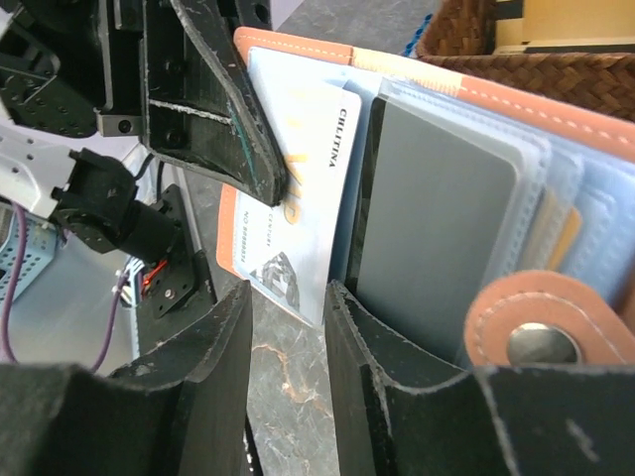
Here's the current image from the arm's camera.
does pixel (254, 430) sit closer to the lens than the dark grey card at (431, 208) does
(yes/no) No
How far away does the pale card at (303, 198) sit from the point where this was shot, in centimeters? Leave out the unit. 14.6
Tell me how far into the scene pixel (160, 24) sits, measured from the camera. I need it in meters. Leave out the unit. 0.169
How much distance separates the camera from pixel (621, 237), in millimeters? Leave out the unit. 89
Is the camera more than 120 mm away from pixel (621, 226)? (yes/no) No
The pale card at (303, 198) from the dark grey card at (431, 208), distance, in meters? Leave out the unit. 0.049
